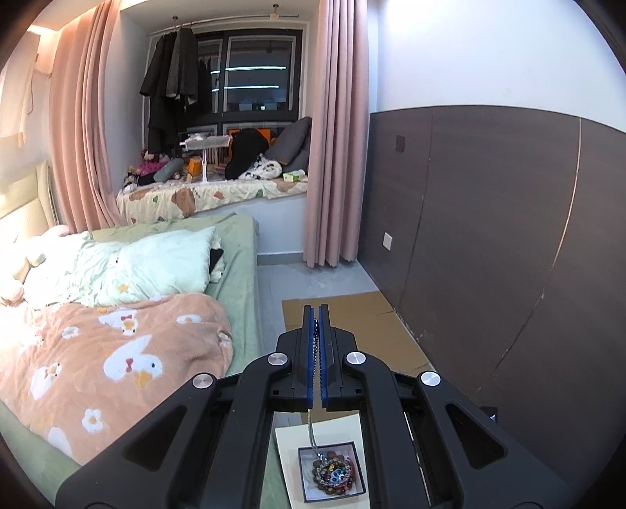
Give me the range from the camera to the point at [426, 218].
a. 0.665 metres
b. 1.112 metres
b
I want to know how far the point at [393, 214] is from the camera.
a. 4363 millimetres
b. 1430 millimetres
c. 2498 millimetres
b
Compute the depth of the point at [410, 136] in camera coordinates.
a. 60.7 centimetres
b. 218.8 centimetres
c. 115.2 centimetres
c
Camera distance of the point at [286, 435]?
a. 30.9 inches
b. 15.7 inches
b
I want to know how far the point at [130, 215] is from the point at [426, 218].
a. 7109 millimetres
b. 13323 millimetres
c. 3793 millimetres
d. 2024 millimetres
d
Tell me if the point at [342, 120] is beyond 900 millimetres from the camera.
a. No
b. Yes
b
